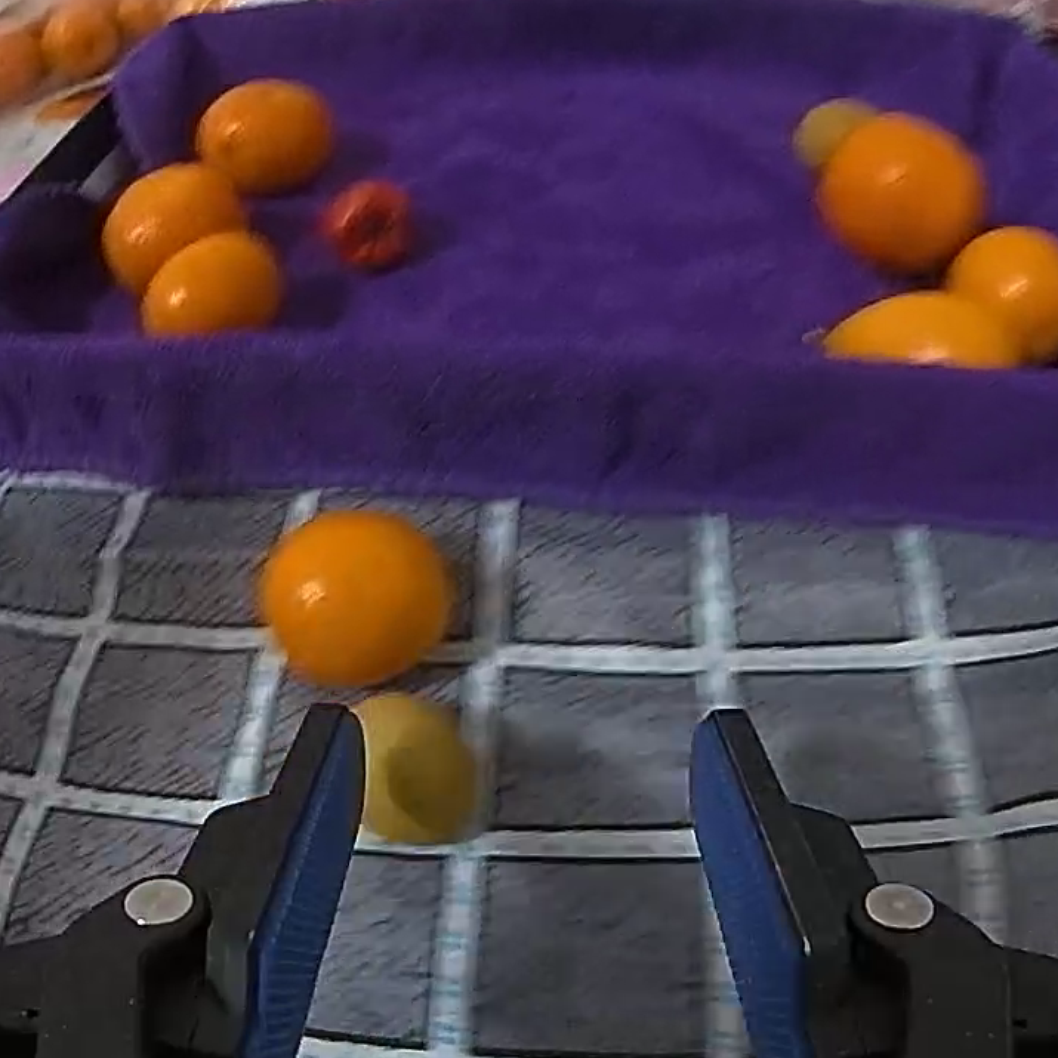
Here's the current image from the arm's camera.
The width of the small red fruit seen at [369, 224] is 0.9 inches.
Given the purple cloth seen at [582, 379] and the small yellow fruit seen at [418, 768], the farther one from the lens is the purple cloth.
